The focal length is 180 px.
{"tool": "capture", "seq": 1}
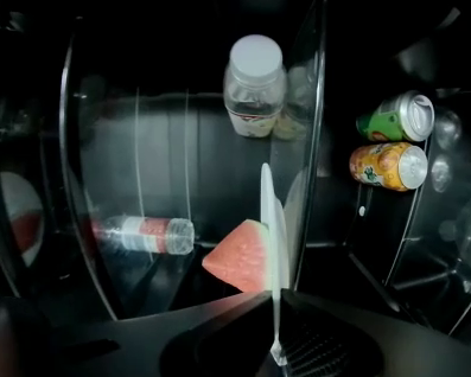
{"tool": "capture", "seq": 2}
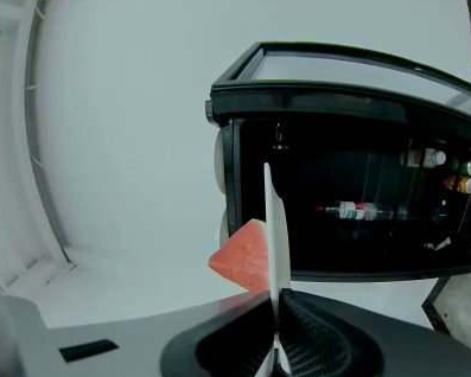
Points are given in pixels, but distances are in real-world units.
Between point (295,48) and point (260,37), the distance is 18 centimetres.
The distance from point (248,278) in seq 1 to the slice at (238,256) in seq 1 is 2 centimetres.
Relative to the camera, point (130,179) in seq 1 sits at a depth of 33 centimetres.
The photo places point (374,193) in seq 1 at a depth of 26 centimetres.
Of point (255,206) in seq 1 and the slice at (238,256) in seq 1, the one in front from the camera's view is the slice at (238,256) in seq 1.
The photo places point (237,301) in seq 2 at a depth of 9 centimetres.
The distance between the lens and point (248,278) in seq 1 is 14 centimetres.
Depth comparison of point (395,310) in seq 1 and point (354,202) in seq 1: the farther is point (354,202) in seq 1.
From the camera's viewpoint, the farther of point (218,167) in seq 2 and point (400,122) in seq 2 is point (218,167) in seq 2.
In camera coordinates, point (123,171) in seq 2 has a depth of 86 centimetres.
